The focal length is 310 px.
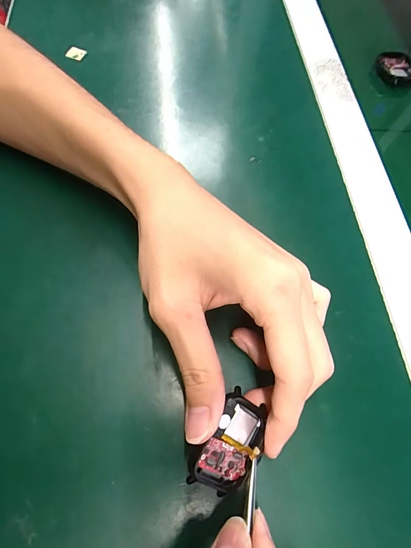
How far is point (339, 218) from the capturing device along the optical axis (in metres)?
0.249

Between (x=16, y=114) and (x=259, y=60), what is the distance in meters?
0.242

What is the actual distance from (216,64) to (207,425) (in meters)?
0.328

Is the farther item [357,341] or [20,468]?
[357,341]

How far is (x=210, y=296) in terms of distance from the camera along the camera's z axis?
15.8 centimetres

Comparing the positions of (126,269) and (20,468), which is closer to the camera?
(20,468)

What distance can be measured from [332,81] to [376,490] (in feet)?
1.144

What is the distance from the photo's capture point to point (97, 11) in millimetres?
347

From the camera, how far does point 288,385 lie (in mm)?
144

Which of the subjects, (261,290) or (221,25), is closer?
(261,290)

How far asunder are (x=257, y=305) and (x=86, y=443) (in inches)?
4.80

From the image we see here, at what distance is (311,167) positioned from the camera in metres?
0.269

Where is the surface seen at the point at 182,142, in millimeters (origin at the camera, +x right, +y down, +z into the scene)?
(-19, -113, 275)

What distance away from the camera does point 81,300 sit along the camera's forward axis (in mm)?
204

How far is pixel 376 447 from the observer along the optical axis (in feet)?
0.578

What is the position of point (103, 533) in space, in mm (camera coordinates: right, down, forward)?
(-51, 132, 153)

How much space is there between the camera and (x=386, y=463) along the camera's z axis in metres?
0.173

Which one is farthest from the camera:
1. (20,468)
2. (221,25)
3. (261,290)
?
(221,25)

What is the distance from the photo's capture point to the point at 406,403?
0.188 metres

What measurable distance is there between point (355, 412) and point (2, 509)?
0.198 metres

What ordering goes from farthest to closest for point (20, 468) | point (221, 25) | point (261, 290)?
point (221, 25) → point (20, 468) → point (261, 290)

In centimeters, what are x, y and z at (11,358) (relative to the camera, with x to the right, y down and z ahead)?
(-11.5, 5.1, 18.4)

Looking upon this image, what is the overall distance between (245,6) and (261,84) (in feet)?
0.455
